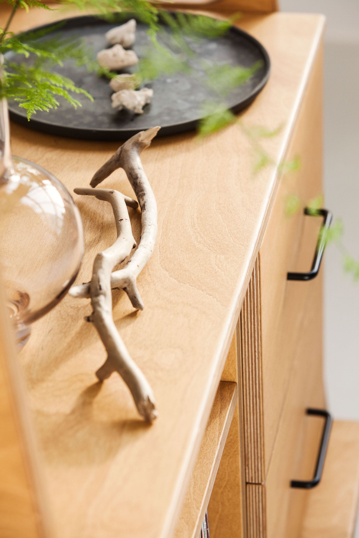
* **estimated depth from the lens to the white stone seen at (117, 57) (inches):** 40.9
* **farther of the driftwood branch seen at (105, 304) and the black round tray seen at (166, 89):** black round tray
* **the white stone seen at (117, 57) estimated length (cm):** 5.0
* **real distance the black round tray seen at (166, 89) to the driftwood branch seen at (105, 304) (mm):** 390
